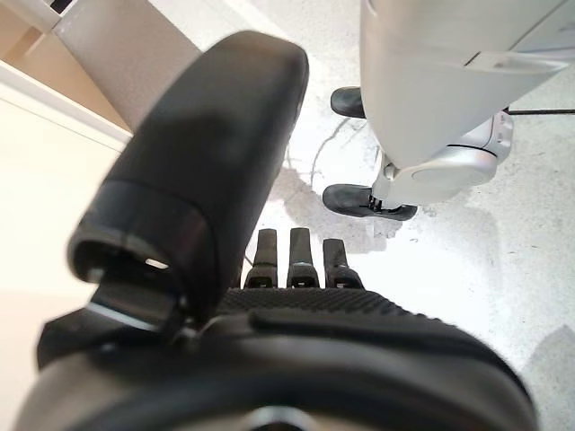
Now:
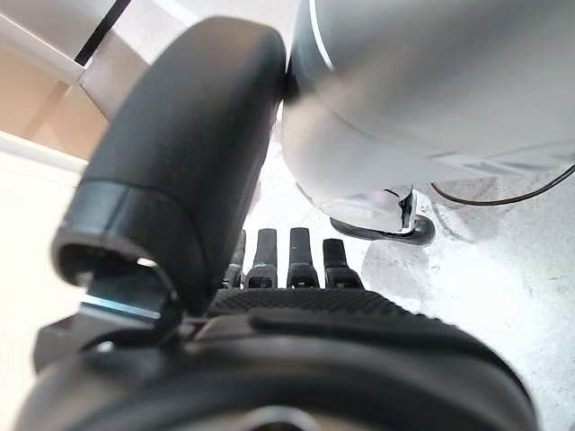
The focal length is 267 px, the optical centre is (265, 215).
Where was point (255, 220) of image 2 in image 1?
hidden
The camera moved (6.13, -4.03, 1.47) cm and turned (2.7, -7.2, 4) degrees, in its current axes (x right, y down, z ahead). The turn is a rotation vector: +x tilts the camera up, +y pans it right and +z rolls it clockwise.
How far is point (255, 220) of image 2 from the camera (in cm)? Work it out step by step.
In image 1: hidden, so can't triangulate
Depth ≈ 60.3 cm
